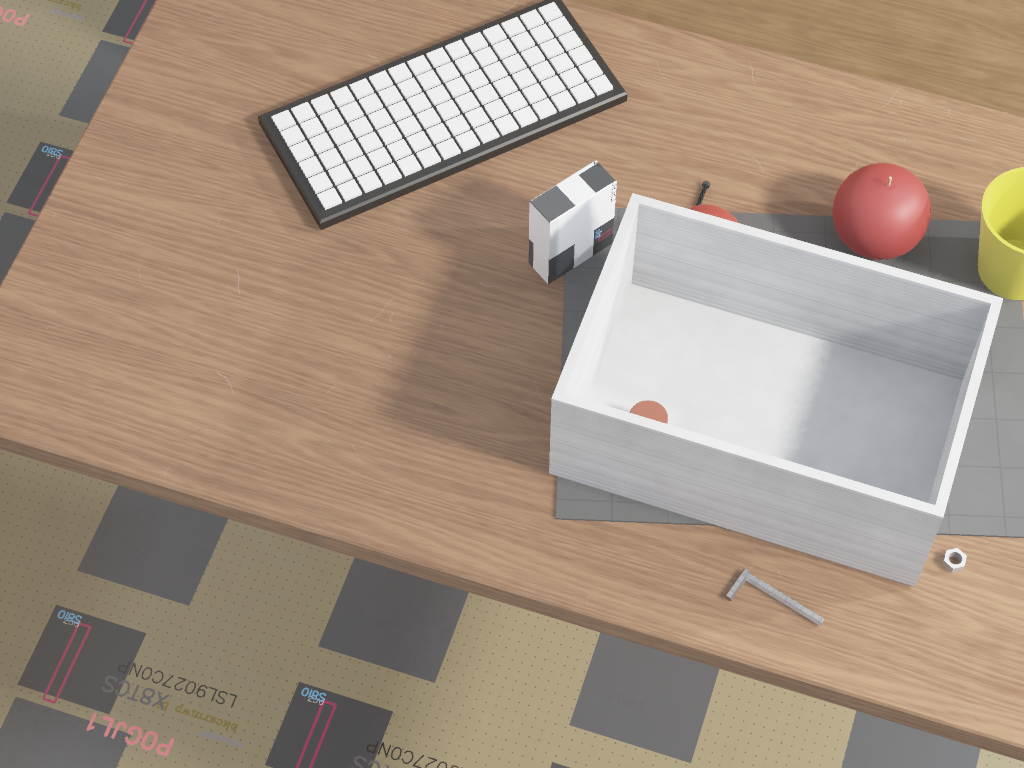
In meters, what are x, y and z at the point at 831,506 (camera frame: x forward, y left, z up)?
(1.533, -0.238, -0.091)

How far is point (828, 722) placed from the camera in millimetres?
2276

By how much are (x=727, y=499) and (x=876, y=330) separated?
0.205 m

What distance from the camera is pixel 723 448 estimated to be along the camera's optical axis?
1520 millimetres

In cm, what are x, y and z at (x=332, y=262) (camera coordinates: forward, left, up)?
(175.0, 15.3, 10.3)

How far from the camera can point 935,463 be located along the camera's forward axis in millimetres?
1646

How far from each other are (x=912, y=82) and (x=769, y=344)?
1.830 ft

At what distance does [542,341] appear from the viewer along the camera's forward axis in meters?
1.710

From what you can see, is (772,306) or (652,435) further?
(772,306)

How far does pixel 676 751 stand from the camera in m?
2.259

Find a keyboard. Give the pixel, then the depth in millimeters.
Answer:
(440, 111), 1811 millimeters

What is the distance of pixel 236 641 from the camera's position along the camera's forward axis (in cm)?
232.5

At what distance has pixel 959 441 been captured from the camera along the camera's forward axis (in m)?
1.523

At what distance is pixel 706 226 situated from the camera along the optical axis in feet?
5.337

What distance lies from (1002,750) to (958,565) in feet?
0.477

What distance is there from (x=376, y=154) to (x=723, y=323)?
0.338 m

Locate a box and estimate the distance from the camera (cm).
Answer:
(571, 221), 167.9 cm

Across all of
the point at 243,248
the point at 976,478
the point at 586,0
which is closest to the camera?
the point at 976,478

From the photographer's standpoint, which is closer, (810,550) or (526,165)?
(810,550)
